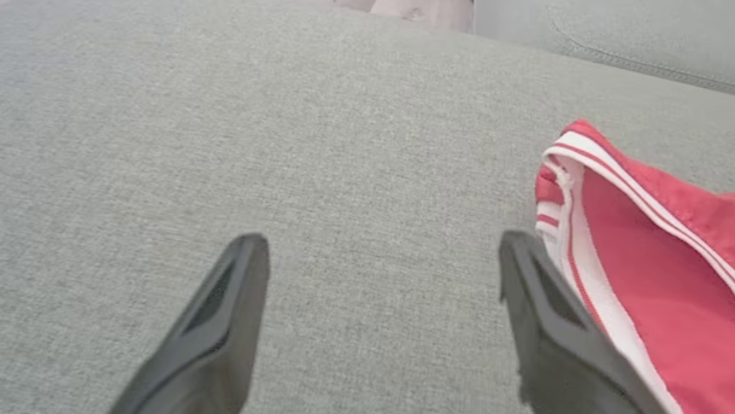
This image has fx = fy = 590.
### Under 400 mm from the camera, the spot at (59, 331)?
yep

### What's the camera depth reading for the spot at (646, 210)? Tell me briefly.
Roughly 221 mm from the viewpoint.

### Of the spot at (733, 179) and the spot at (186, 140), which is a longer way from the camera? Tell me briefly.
It would be the spot at (733, 179).

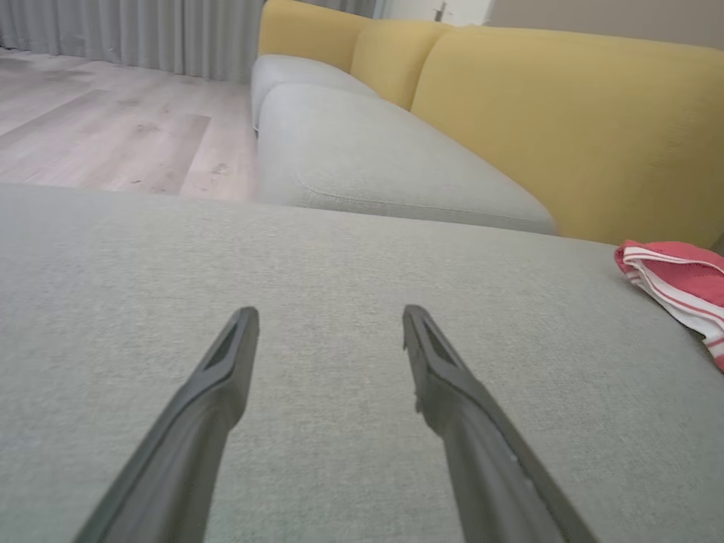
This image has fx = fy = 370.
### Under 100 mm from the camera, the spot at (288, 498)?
nope

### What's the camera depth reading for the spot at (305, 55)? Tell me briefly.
Roughly 2503 mm from the viewpoint.

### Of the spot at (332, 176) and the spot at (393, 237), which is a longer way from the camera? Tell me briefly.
It would be the spot at (332, 176).

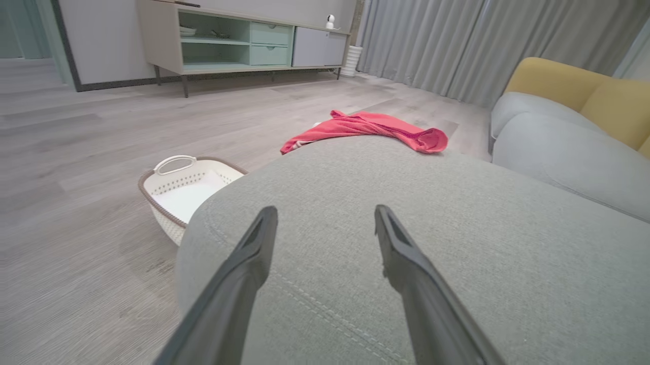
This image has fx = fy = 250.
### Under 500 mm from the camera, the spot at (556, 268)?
yep

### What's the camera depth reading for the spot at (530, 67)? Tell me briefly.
Roughly 2206 mm from the viewpoint.

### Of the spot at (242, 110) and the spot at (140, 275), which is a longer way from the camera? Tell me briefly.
It would be the spot at (242, 110).

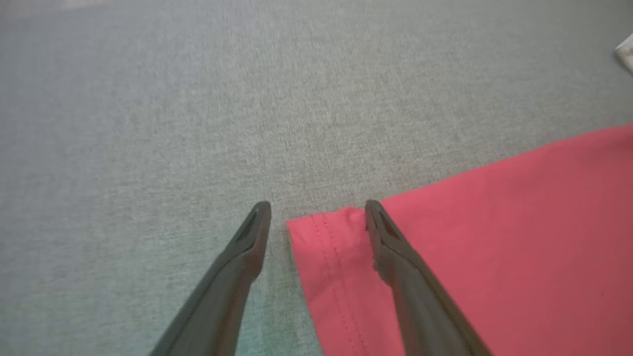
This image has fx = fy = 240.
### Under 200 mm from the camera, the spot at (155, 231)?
yep

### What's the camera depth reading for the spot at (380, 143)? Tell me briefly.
Roughly 129 mm from the viewpoint.

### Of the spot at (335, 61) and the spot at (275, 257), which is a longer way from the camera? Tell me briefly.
It would be the spot at (335, 61).

